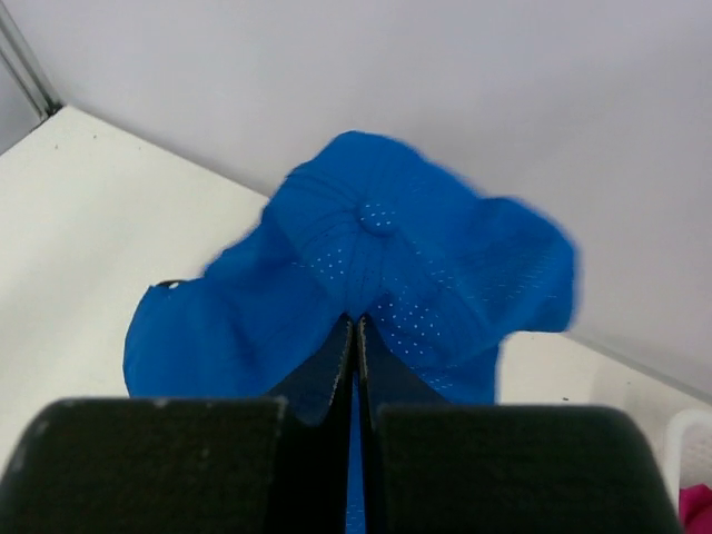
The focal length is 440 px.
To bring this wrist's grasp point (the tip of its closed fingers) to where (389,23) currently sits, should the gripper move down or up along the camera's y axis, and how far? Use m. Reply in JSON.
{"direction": "up", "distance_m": 0.214}

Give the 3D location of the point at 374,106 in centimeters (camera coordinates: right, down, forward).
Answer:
(1.3, -15.7, 41.7)

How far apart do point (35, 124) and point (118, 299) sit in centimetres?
37.8

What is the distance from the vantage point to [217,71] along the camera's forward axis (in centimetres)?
46.8

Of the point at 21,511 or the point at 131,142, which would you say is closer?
the point at 21,511

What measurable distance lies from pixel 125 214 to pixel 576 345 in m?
0.601

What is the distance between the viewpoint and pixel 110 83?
22.27 inches

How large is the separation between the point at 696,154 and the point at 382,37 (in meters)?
0.260

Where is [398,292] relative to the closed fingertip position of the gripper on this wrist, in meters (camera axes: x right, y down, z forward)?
(0.016, -0.008, 0.016)

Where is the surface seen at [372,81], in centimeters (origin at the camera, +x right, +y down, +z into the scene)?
(1.0, -17.2, 39.5)

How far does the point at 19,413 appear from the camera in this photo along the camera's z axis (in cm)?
43.2

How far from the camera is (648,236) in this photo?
1.308ft

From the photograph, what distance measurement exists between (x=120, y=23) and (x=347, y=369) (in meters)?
0.544

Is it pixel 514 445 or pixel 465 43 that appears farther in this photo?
pixel 465 43

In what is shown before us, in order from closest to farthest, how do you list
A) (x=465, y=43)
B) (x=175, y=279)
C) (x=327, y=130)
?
1. (x=465, y=43)
2. (x=327, y=130)
3. (x=175, y=279)

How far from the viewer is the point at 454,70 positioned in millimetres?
354

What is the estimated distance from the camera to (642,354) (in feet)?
1.763

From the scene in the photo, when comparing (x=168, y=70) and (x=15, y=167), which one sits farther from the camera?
(x=15, y=167)

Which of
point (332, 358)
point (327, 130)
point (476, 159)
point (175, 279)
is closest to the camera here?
point (332, 358)

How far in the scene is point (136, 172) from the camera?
0.597m

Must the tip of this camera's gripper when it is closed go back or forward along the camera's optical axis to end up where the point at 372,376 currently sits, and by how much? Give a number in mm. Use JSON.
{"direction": "back", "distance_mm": 58}

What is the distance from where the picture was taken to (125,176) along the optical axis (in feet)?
1.939

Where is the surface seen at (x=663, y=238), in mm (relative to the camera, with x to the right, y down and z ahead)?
(277, -29, 394)

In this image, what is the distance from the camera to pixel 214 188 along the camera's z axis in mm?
598

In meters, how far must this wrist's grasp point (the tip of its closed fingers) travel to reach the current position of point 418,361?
0.030

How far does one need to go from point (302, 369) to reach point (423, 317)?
0.078 meters

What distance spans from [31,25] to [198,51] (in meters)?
0.266
